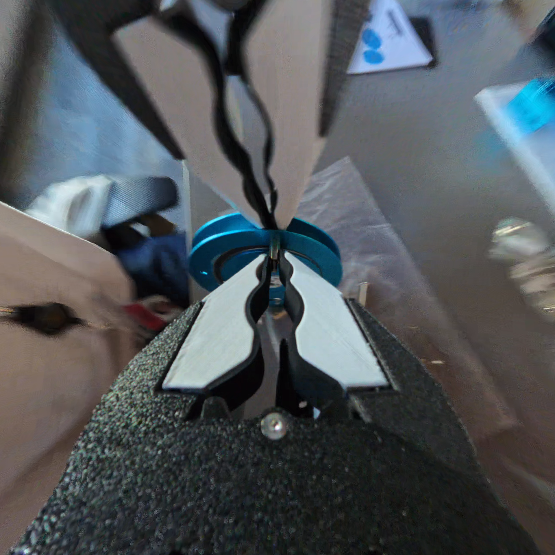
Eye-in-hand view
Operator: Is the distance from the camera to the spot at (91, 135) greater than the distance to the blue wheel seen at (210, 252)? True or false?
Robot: True
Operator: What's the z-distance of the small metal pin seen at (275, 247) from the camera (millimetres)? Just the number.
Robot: 138
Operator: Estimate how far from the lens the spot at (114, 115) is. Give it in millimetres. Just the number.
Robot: 1382
